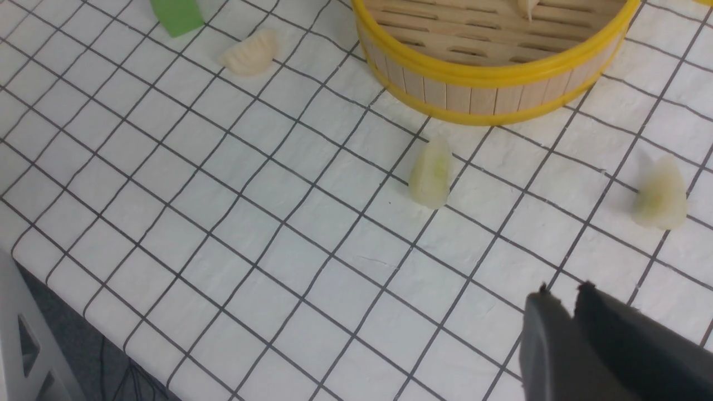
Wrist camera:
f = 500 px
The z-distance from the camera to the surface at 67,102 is 48.9 centimeters.
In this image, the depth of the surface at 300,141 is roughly 42.7 centimeters.
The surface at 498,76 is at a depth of 34.6 centimeters.
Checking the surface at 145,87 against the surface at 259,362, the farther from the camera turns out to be the surface at 145,87.
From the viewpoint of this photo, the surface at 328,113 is 43.2 centimeters away.
